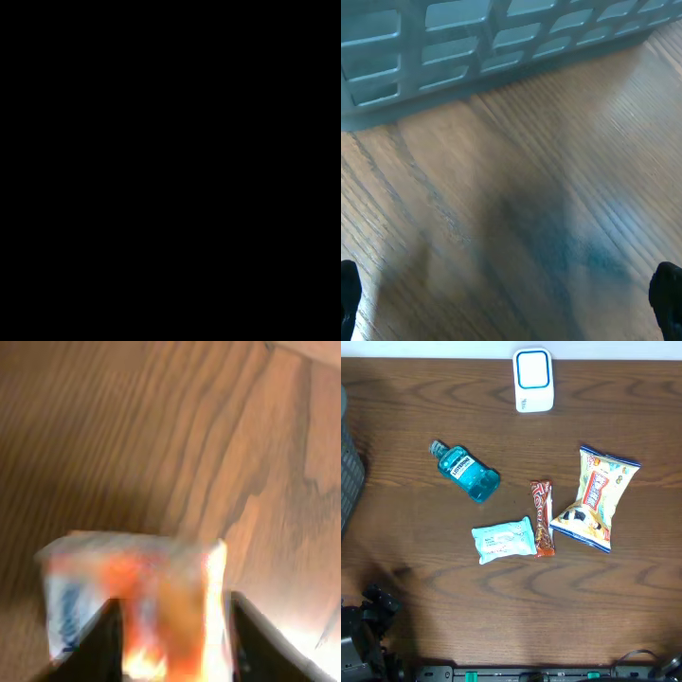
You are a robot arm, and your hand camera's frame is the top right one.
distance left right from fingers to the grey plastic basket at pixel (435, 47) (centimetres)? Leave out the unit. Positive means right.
-3.1
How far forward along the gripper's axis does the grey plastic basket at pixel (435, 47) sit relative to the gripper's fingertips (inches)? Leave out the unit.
3.2
